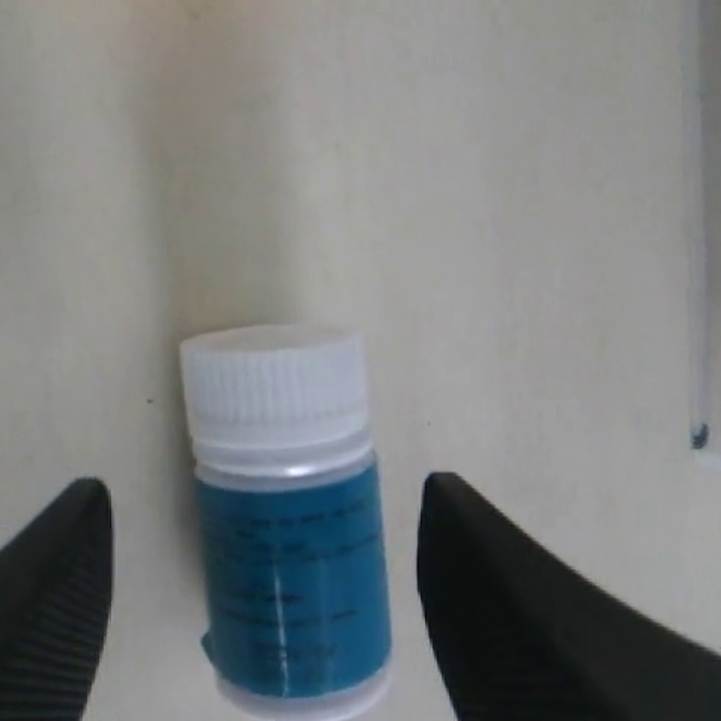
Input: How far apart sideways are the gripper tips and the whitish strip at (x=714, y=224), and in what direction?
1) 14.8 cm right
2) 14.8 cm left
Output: 1
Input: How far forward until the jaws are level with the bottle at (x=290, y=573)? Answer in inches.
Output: 0.3 in.
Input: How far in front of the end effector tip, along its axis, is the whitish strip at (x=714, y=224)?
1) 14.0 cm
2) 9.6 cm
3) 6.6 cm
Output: 1
